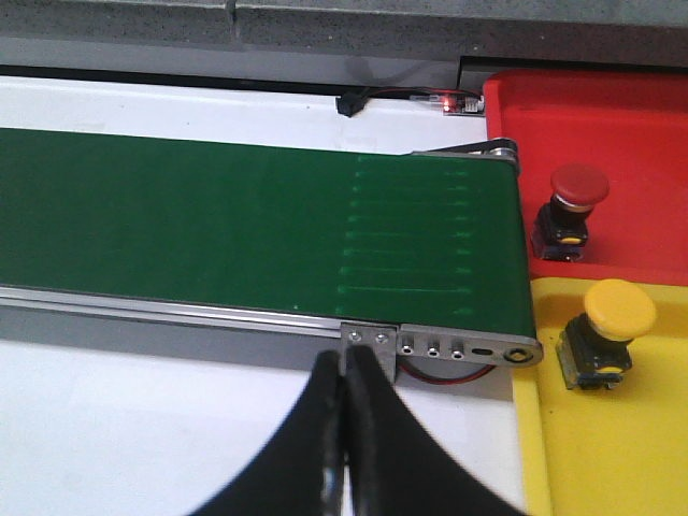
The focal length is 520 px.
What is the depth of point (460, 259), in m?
0.323
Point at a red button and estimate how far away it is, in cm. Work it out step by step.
Location: (582, 185)
Opposite edges: (552, 184), (608, 184)
Span in the image = 608 - 552 = 56 px
True span ≈ 3.5 cm
Depth = focal length × true span / span in the image = 520 × 3.5 / 56 = 32.5 cm
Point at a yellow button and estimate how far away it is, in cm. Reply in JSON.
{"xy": [621, 312], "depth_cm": 28.7}
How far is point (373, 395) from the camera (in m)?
0.091
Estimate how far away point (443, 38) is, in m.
0.481
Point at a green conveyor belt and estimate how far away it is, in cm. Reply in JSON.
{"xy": [373, 237], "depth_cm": 33.8}
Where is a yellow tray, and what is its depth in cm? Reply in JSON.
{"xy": [605, 452], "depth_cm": 31.2}
